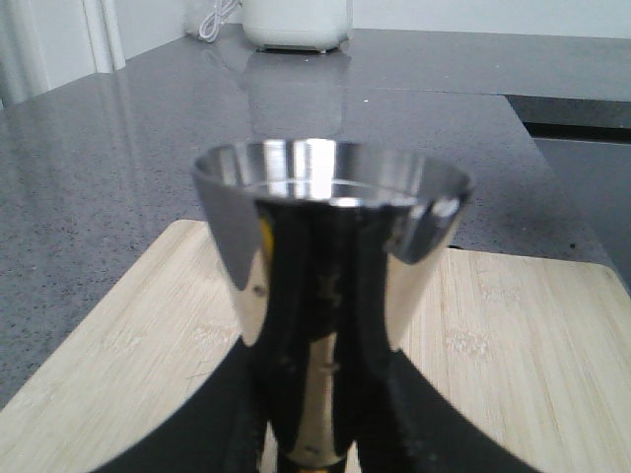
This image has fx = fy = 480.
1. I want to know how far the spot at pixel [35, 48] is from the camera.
25.7 in
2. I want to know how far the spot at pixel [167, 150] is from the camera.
19.6 in
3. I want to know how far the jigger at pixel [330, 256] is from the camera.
2.5 in
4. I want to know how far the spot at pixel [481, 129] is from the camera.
22.3 in
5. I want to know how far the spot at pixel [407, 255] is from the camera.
2.7 in
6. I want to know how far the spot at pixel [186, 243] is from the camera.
12.1 in
